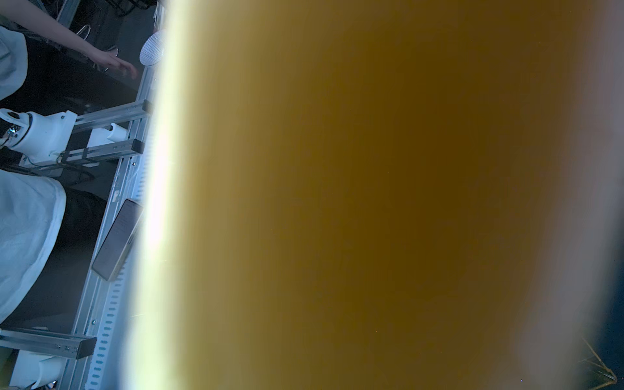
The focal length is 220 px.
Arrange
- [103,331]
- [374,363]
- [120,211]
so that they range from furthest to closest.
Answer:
1. [120,211]
2. [103,331]
3. [374,363]

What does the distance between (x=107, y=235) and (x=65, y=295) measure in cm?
17.2

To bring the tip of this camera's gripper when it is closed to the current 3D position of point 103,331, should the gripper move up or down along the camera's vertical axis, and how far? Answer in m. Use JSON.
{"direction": "down", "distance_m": 0.219}

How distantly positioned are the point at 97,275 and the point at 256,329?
0.654m

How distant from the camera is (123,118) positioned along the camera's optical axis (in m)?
0.625

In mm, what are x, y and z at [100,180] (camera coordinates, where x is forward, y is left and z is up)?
(606, 603, 26)

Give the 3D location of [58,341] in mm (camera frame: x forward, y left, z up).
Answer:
(450, 532, -288)

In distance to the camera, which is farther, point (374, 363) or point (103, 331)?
point (103, 331)

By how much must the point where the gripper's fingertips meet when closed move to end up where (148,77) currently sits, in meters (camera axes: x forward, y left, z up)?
(0.549, 0.501, 0.361)

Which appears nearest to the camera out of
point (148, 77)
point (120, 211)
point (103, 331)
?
point (103, 331)

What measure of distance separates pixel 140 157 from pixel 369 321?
2.316ft

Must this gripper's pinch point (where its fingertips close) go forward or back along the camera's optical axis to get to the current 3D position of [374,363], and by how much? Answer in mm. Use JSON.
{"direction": "back", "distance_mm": 30}

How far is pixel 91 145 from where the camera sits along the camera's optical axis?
2.125ft

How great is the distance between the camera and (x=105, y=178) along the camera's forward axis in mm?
601

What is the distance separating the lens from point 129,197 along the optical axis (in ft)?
1.771

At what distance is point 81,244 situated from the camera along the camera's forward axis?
0.558 meters

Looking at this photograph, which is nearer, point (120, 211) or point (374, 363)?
point (374, 363)

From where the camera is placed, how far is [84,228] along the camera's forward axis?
22.49 inches

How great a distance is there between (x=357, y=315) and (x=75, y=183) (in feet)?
2.986

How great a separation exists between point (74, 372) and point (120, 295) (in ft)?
0.488

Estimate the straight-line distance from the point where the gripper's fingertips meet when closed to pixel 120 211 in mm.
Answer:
644

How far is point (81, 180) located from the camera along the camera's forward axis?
62.9cm

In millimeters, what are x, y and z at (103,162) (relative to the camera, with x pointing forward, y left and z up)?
(623, 610, 74)

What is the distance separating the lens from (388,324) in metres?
0.069

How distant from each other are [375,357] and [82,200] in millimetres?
852

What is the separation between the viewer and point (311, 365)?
0.065m
